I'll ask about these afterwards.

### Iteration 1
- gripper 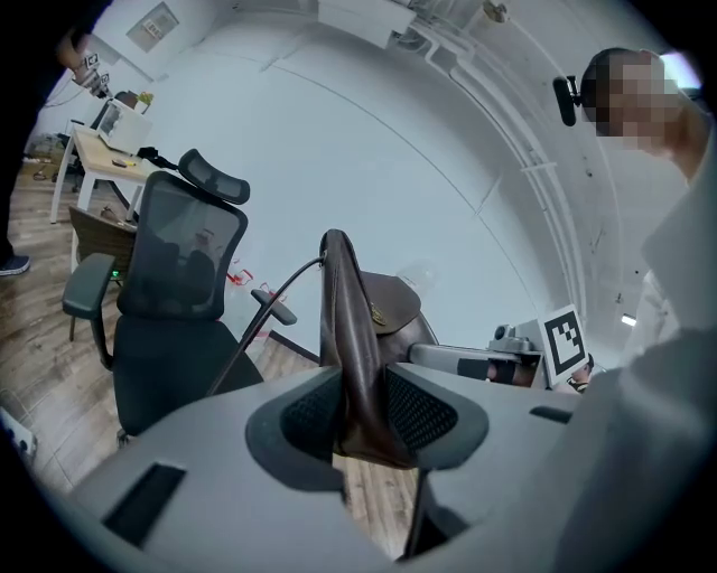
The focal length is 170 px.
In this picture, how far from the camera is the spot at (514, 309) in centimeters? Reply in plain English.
179.8 cm, roughly.


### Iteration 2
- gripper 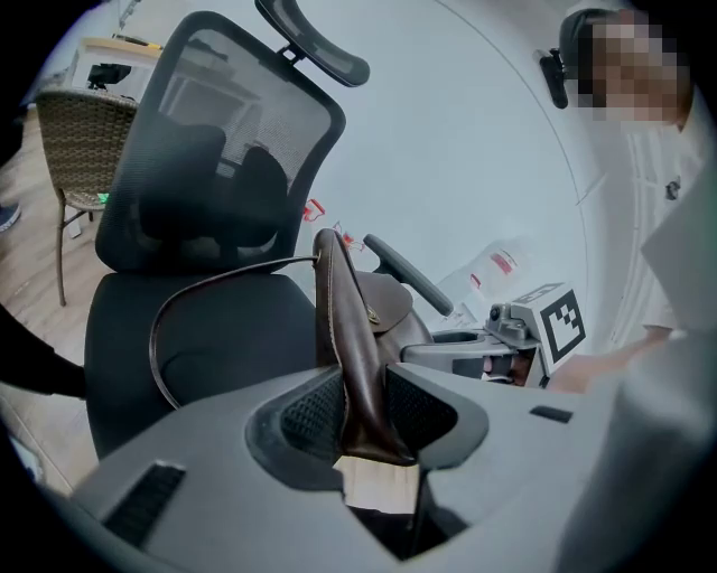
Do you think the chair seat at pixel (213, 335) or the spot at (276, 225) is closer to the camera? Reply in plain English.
That would be the chair seat at pixel (213, 335).


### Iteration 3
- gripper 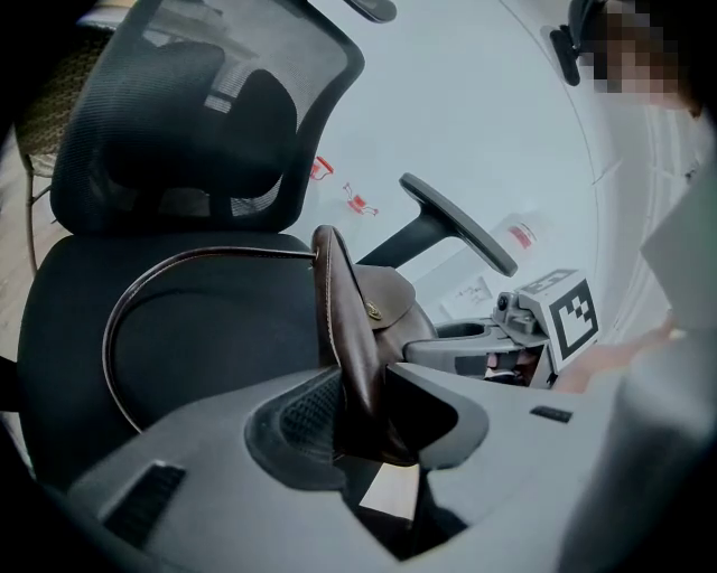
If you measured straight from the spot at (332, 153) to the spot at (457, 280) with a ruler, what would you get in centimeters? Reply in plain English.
Roughly 96.7 cm.

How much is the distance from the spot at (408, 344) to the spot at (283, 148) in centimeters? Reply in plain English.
approx 39.7 cm

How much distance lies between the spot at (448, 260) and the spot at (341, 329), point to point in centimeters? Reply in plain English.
It's about 117.5 cm.


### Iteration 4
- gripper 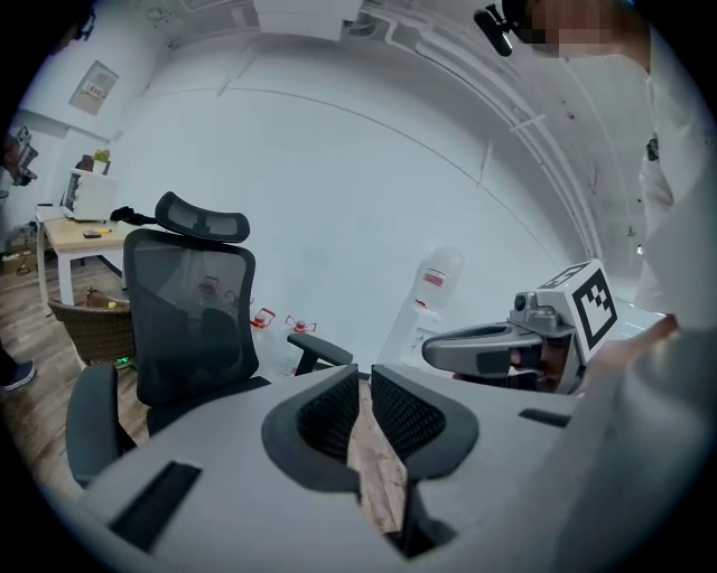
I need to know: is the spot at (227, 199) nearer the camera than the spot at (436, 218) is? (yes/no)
Yes.

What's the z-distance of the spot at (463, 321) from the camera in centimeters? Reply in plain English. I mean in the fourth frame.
I'd estimate 147.8 cm.

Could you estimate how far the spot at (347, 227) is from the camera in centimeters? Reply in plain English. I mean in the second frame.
Depth: 92.0 cm.

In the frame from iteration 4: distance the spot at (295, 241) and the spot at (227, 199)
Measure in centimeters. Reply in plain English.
They're about 61.4 cm apart.

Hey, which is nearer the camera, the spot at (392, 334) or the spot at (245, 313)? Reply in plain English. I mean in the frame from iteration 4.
I'd say the spot at (245, 313).

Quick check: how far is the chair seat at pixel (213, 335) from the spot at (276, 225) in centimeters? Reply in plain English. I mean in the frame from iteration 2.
Around 30.1 cm.

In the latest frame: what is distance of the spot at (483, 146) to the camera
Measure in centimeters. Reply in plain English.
Estimated at 121.3 cm.

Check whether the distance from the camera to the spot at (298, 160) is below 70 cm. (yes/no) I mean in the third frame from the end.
Yes.

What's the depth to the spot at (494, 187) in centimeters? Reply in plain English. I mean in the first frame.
Depth: 139.4 cm.

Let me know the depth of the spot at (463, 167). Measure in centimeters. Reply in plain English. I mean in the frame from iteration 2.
Depth: 76.6 cm.

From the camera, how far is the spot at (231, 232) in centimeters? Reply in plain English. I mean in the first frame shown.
I'd estimate 71.2 cm.

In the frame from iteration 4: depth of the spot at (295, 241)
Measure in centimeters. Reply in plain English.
Its depth is about 109.8 cm.

